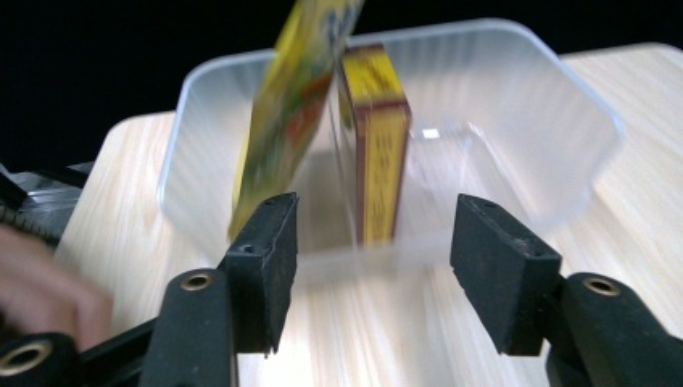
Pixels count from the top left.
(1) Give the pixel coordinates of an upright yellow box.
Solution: 376,145
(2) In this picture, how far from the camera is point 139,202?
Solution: 28.8 centimetres
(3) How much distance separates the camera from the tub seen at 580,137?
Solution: 20.4 centimetres
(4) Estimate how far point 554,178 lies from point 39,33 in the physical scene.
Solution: 99.5 centimetres
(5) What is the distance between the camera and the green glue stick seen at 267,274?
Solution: no green glue stick in this image
